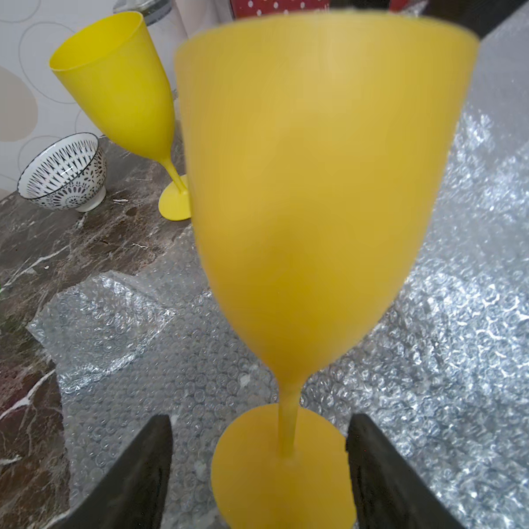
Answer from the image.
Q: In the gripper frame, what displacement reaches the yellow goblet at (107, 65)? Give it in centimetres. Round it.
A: left 11 / up 11 / forward 19
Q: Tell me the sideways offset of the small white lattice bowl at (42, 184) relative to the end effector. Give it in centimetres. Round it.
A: left 29
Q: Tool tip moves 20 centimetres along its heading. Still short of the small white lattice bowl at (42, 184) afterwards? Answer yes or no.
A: Yes.
